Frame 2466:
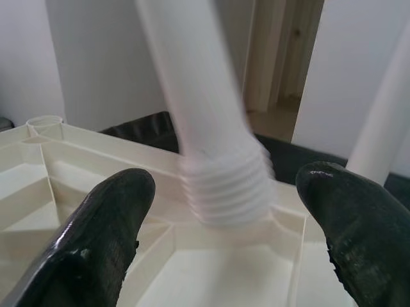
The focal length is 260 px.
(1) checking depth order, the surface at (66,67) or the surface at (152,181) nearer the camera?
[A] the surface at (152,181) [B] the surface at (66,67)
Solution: [A] the surface at (152,181)
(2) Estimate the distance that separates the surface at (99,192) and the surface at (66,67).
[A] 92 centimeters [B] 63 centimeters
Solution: [A] 92 centimeters
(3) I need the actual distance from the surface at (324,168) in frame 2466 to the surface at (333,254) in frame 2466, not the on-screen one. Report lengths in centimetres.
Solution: 3 centimeters
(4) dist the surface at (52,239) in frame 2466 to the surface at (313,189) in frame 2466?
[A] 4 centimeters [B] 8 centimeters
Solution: [B] 8 centimeters
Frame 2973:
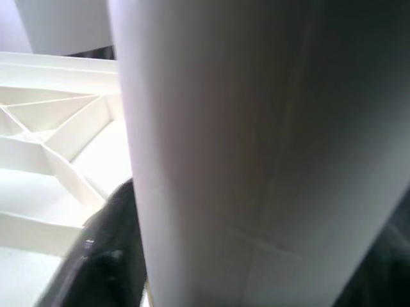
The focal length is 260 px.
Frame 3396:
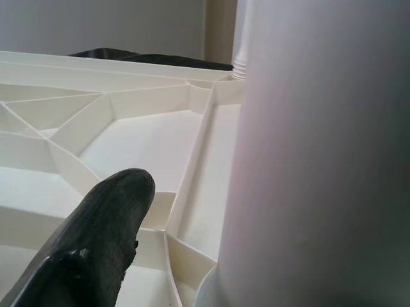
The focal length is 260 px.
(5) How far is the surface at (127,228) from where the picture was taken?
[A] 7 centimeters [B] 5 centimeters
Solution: [A] 7 centimeters
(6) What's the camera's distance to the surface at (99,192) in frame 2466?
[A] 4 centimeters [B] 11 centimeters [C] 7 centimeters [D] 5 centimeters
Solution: [C] 7 centimeters
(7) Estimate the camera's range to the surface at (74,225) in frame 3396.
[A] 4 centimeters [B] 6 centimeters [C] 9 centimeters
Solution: [B] 6 centimeters
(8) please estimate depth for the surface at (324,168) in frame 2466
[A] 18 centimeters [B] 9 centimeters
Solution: [B] 9 centimeters
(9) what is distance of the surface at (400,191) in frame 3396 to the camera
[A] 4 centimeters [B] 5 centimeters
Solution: [B] 5 centimeters
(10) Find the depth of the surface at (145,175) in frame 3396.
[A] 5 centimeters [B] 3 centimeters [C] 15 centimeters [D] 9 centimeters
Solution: [D] 9 centimeters
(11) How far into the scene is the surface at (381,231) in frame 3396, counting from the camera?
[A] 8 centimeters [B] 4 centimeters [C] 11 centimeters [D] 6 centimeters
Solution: [D] 6 centimeters
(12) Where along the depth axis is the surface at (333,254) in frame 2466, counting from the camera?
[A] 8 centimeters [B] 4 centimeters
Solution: [A] 8 centimeters
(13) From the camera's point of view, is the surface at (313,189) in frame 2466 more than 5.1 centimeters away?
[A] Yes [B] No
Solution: [A] Yes
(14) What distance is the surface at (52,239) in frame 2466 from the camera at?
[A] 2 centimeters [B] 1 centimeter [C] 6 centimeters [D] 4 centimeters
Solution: [C] 6 centimeters
